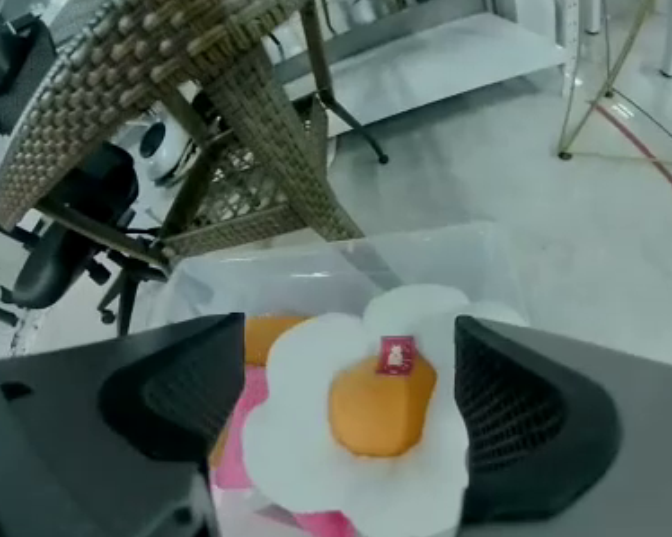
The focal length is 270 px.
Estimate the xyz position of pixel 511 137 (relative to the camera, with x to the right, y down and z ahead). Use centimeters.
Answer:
(55.9, -38.3, 68.9)

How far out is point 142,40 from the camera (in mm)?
97

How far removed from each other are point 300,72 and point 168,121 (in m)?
0.70

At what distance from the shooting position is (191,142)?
101.8 cm

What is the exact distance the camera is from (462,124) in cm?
79.1

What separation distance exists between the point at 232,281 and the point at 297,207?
305 millimetres

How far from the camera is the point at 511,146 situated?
677 mm

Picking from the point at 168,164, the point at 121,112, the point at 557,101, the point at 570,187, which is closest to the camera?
the point at 121,112

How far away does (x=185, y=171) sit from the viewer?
1.03 metres

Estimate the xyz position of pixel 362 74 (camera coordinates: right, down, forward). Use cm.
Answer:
(10.3, -77.2, 90.2)

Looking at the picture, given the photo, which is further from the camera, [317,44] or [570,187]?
[570,187]

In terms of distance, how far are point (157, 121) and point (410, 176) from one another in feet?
3.67

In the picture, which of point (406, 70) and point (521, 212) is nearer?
point (521, 212)

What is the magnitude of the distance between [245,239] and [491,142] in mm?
771

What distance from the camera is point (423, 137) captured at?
844mm

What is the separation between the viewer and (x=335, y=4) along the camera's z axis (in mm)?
908

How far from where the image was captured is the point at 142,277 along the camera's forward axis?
3.013 feet

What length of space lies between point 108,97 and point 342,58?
1.32 m

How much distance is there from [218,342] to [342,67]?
1.32 meters

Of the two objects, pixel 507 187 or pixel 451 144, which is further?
pixel 451 144

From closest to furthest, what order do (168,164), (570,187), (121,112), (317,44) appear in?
(121,112)
(317,44)
(570,187)
(168,164)

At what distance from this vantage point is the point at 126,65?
108 mm

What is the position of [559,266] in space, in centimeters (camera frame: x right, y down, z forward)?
(49.5, 2.5, 51.4)
